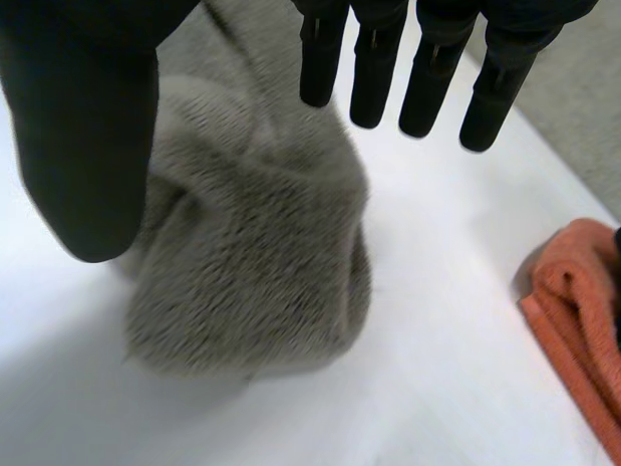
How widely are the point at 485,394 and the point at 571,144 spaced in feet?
1.68

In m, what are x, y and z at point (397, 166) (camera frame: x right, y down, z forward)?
(0.080, -0.062, 0.365)

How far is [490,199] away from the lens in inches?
16.62

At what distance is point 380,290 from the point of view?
27.1cm

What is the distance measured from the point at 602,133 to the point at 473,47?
0.24m

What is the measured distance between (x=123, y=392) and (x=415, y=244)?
0.755 ft

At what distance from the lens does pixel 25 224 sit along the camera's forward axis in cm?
18.4

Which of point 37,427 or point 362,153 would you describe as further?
point 362,153

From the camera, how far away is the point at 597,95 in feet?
1.87

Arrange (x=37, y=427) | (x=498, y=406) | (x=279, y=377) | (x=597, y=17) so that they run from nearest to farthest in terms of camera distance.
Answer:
(x=37, y=427), (x=279, y=377), (x=498, y=406), (x=597, y=17)

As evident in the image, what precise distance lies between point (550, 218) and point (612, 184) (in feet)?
0.71

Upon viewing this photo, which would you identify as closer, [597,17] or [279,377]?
[279,377]

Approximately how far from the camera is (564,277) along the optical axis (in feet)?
1.01

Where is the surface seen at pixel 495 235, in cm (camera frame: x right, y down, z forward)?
(18.2, 0.2, 38.8)

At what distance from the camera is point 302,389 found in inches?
8.25

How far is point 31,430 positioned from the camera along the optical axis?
0.492 ft

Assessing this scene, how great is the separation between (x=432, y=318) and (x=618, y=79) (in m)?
0.51

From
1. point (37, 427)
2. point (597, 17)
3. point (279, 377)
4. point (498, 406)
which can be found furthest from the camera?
point (597, 17)

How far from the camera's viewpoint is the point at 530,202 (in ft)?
1.55

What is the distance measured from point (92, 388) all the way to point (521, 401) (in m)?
0.28

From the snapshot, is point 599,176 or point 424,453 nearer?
point 424,453

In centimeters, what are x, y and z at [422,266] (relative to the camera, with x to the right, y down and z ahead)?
(8.7, 2.6, 30.8)

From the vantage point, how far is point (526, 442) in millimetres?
270
